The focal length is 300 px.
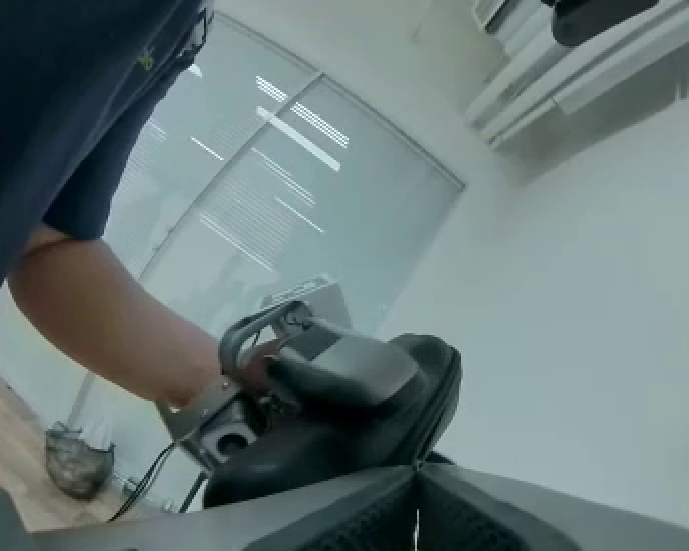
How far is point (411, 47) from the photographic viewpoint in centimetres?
185.4

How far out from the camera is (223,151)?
162.3 centimetres

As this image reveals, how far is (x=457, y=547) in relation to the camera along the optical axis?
6.3cm

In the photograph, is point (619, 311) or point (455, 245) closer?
point (619, 311)

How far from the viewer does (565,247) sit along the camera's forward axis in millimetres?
920

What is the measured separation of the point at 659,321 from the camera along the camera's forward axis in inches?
16.65

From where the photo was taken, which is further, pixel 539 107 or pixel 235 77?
pixel 235 77

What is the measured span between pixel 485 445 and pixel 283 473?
0.805 metres

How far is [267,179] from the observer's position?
163.6 centimetres

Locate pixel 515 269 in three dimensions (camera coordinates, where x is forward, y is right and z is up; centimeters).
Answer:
(116.1, 72.1, 4.1)

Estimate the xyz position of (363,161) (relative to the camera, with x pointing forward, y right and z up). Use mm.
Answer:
(1719, 92, 651)

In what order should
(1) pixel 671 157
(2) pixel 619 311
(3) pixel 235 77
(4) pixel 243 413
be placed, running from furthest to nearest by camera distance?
(3) pixel 235 77
(1) pixel 671 157
(2) pixel 619 311
(4) pixel 243 413

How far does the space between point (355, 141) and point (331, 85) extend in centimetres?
40.4

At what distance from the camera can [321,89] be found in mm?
1738

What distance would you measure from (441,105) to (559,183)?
960mm

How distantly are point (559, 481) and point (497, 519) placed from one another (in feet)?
2.082

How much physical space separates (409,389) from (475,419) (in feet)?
2.818

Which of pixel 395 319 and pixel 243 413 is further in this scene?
pixel 395 319

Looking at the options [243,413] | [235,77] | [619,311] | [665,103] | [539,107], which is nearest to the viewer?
[243,413]

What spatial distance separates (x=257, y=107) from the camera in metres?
1.675

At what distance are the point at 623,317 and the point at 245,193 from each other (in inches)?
66.21

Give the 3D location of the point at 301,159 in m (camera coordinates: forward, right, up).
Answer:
(1.674, -0.246, 0.631)

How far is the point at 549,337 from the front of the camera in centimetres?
72.4
